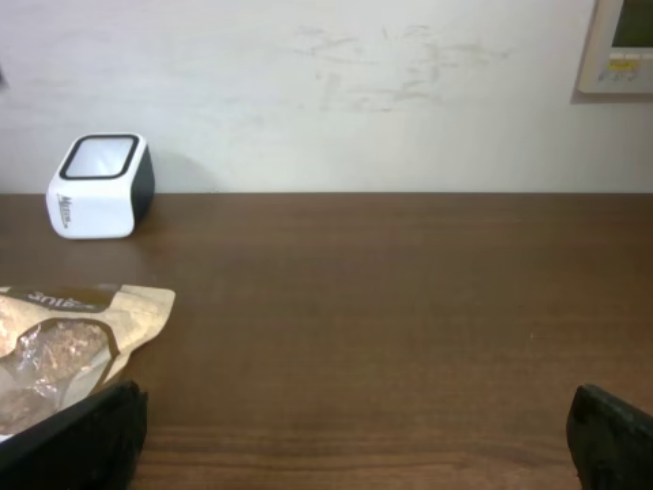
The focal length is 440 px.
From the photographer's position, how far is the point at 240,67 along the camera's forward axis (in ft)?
1.848

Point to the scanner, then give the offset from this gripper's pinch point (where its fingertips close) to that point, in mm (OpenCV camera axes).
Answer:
(102, 187), offset (-251, -98, 405)

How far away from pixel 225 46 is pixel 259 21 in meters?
0.053

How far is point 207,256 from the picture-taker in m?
0.486

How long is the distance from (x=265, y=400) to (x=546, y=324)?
9.76 inches

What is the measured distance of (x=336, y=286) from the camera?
433mm

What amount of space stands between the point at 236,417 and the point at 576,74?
1.913 ft

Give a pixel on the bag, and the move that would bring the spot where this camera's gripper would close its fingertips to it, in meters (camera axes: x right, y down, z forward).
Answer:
[34, 355], offset (-0.201, 0.040, 0.213)

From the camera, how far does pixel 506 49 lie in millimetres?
548

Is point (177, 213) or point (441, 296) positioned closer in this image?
point (441, 296)

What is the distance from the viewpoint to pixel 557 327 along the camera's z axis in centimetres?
37.3

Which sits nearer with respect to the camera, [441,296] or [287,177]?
[441,296]

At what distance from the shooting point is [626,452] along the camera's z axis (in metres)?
0.072

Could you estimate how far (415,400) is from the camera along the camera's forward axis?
308 mm

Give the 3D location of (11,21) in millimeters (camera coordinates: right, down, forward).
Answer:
(-370, -264, 541)

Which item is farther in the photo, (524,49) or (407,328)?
(524,49)

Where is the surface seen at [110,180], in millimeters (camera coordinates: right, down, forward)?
(-240, -72, 507)

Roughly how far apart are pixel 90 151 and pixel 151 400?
1.165ft

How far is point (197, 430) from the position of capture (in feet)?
0.957
